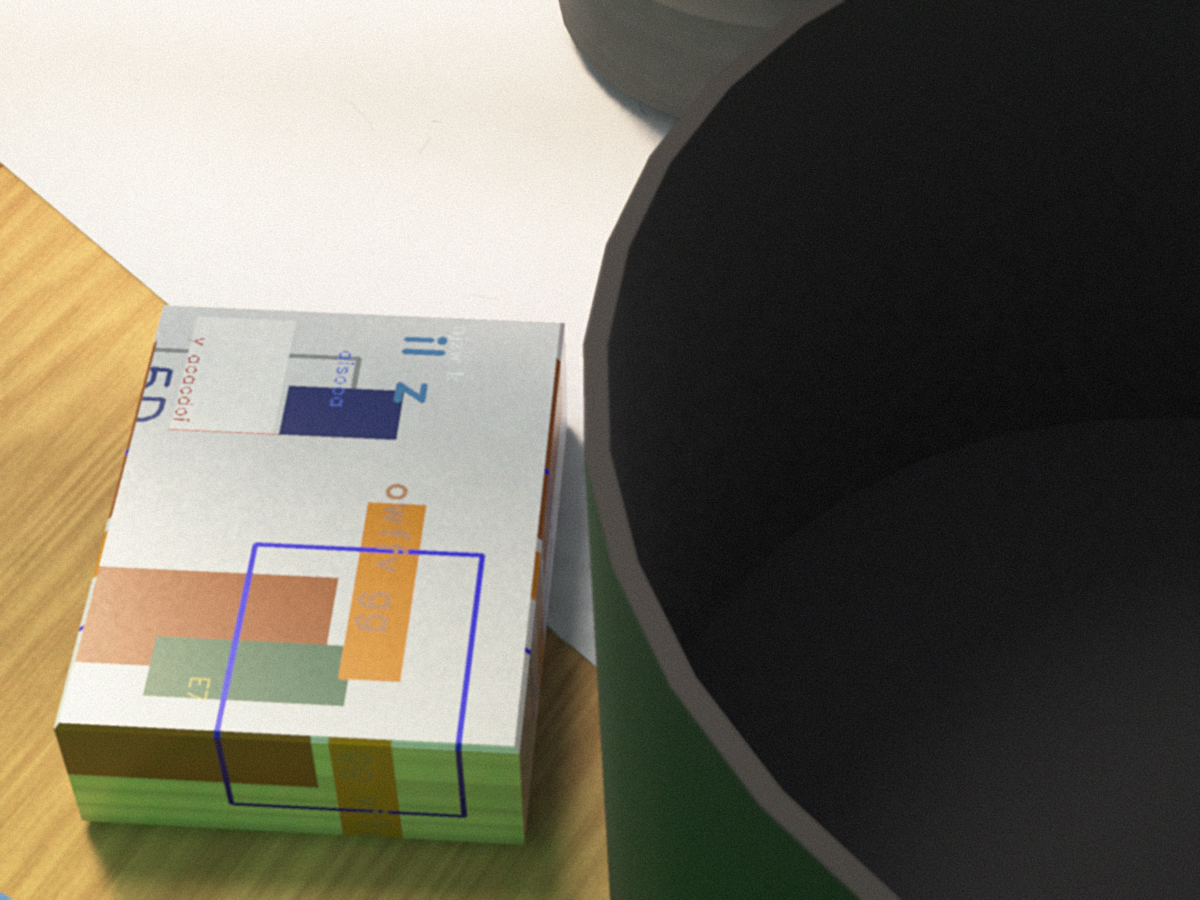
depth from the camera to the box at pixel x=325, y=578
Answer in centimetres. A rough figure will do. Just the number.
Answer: 38
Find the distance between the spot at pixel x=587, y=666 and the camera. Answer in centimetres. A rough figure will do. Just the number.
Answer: 41
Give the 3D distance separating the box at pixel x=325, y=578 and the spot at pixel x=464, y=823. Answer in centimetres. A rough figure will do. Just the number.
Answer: 4
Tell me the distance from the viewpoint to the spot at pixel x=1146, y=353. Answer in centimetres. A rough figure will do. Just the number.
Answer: 42
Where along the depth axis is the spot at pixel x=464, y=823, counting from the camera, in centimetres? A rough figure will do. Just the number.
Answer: 38
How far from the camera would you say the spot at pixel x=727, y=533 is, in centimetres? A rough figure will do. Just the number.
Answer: 40
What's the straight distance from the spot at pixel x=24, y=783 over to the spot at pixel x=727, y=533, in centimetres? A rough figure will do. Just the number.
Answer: 12
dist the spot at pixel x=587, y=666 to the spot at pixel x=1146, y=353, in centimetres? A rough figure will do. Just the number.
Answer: 11
